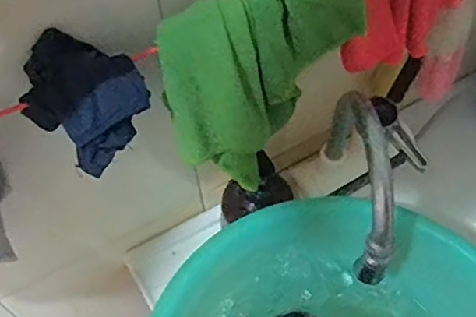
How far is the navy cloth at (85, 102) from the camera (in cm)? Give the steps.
Edges: (31, 48), (134, 136)
Physical span ≈ 9.7 cm
Span in pixels = √((134 − 31)² + (136 − 48)²) = 135 px
Focal length ≈ 570 px
Distance from the camera = focal length × physical span / span in pixels = 570 × 9.7 / 135 = 41.0 cm
